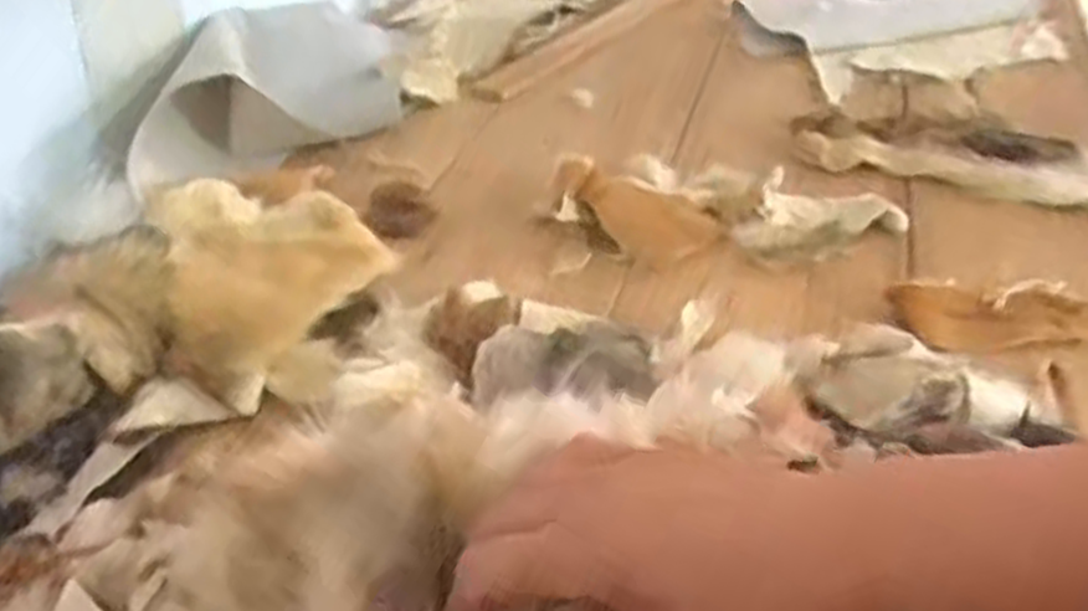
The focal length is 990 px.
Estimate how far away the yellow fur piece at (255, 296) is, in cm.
74.5
